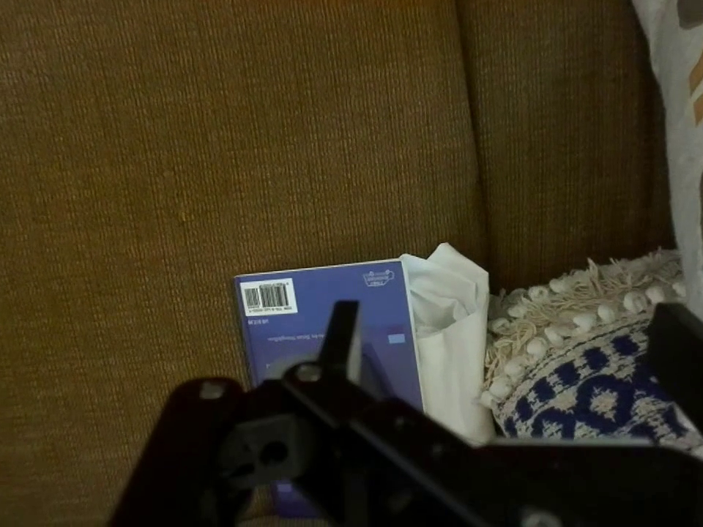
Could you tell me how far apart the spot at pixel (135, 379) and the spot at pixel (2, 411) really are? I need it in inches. About 5.3 inches, straight-line.
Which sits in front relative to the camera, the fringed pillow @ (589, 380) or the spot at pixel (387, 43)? Looks like the fringed pillow @ (589, 380).
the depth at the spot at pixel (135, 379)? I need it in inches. Depth: 20.3 inches.
